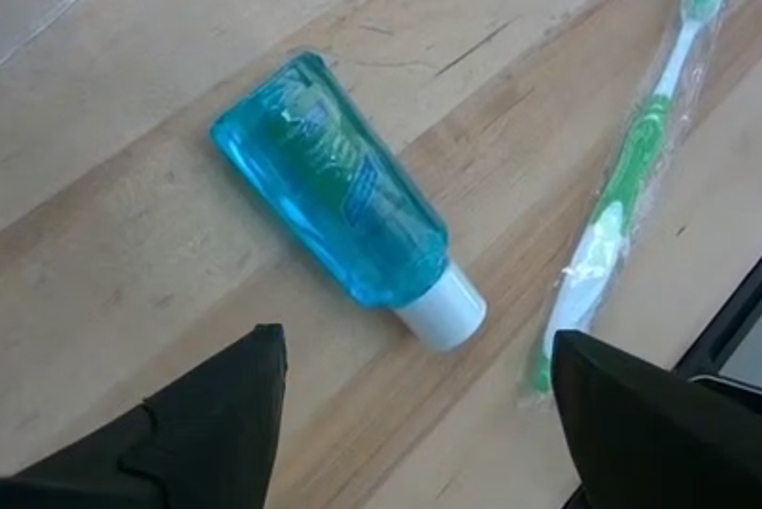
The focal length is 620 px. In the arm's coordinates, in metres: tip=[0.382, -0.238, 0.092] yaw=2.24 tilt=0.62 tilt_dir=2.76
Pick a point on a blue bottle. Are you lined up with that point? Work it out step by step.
Blue bottle: pixel (341, 212)
Where the gripper would land if lowered vertically: (265, 303)
Error right in the picture ≈ 0.013 m
Error up in the picture ≈ 0.025 m
Picture right, in the arm's axes = (cos(yaw), sin(yaw)) = (cos(2.24), sin(2.24)) = (-0.620, 0.784)
Picture up, in the arm's axes = (-sin(yaw), cos(yaw)) = (-0.784, -0.620)
Move = error right * picture right + error up * picture up = 0.013 * (-0.620, 0.784) + 0.025 * (-0.784, -0.620) = (-0.028, -0.005) m
Goal = tip + move = (0.382, -0.238) + (-0.028, -0.005) = (0.354, -0.243) m
Length of the move = sqrt((-0.028)^2 + (-0.005)^2) = 0.028 m
Lined up (within 0.02 m)? 0.028 >= 0.02, so no
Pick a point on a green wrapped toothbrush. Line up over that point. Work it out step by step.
Green wrapped toothbrush: pixel (634, 182)
Where the gripper would land if lowered vertically: (265, 303)
Error right in the picture ≈ 0.133 m
Error up in the picture ≈ 0.035 m
Picture right, in the arm's axes = (cos(yaw), sin(yaw)) = (cos(2.24), sin(2.24)) = (-0.620, 0.784)
Picture up, in the arm's axes = (-sin(yaw), cos(yaw)) = (-0.784, -0.620)
Move = error right * picture right + error up * picture up = 0.133 * (-0.620, 0.784) + 0.035 * (-0.784, -0.620) = (-0.110, 0.083) m
Goal = tip + move = (0.382, -0.238) + (-0.110, 0.083) = (0.272, -0.155) m
Length of the move = sqrt((-0.110)^2 + 0.083^2) = 0.138 m
Already lined up (within 0.02 m)? 0.138 >= 0.02, so no
